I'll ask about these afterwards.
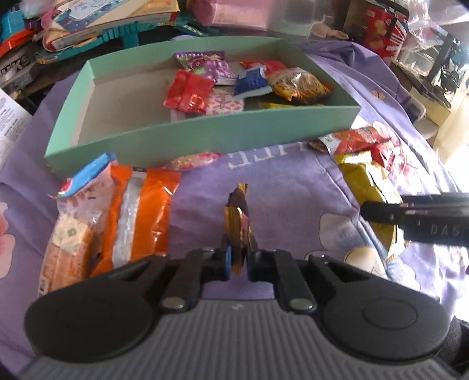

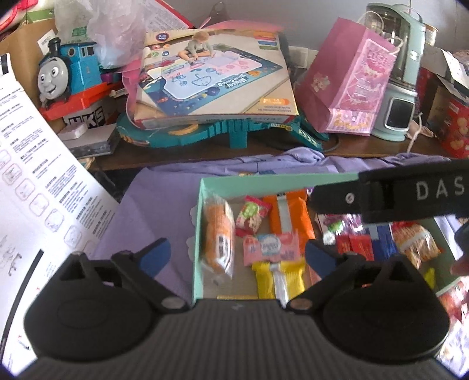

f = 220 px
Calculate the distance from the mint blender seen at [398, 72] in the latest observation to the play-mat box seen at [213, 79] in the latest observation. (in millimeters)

490

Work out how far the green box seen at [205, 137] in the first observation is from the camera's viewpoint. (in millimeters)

211

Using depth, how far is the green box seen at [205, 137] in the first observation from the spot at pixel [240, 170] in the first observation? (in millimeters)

51

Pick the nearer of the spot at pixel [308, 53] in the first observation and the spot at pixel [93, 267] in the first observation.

spot at pixel [93, 267] in the first observation

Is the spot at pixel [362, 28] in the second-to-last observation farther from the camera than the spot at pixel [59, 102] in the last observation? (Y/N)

Y

